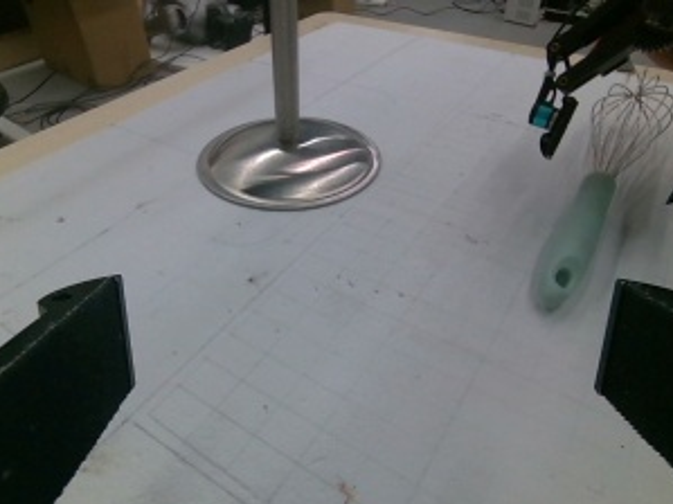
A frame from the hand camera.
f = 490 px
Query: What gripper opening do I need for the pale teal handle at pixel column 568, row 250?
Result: About 27 mm.
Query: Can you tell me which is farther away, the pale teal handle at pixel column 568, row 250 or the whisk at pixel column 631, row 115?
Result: The whisk.
